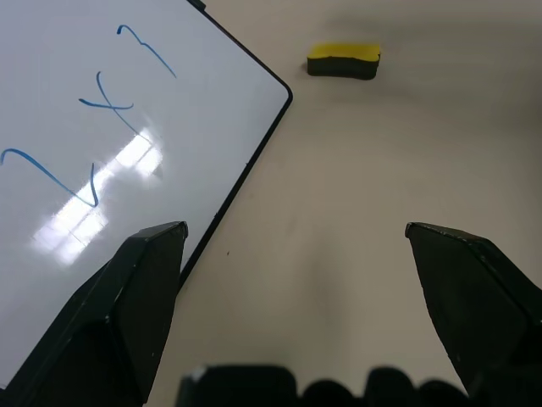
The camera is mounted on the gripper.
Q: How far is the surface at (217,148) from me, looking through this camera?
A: Roughly 8.7 inches.
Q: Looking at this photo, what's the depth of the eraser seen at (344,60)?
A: I'd say 11.8 inches.
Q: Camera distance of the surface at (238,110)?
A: It's about 9.6 inches away.
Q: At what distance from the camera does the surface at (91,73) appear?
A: Maybe 7.3 inches.
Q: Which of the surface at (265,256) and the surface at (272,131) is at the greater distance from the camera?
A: I think the surface at (272,131).
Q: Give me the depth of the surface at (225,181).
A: It's roughly 8.6 inches from the lens.
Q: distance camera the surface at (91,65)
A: About 7.3 inches.
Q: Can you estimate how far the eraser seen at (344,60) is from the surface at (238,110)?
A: 4.8 inches or so.
